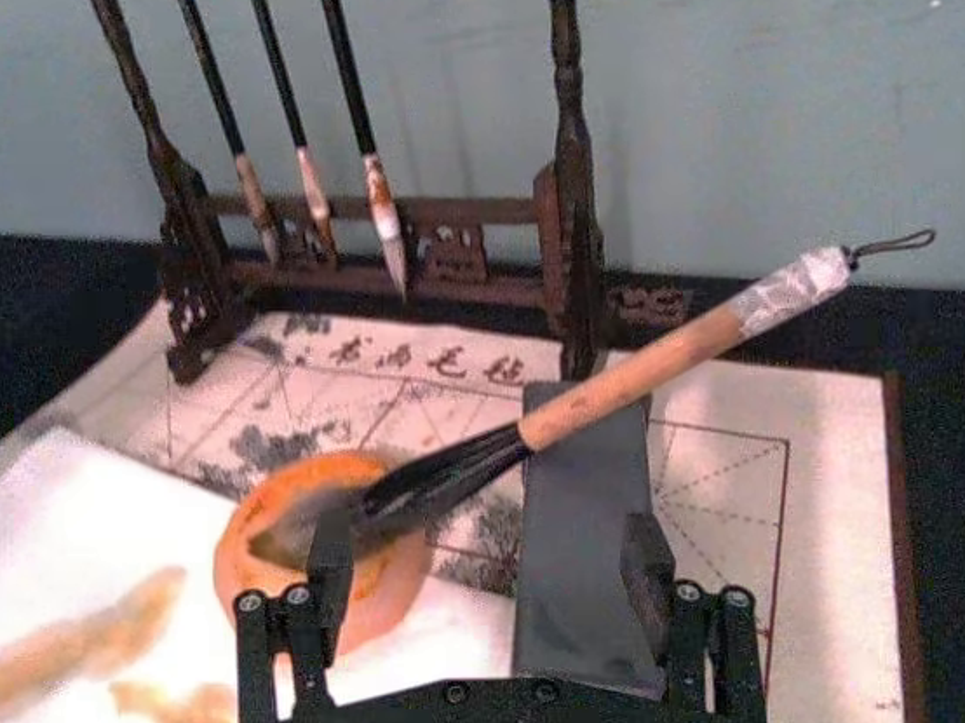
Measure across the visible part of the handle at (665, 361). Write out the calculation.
Actual size ≈ 11.5 cm
Endpoints: (526, 442), (846, 259)
Size in the image = √((846 − 526)² + (442 − 259)²) = 369 px
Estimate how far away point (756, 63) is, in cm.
36.9
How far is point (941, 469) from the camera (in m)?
0.290
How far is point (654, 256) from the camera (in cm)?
46.1
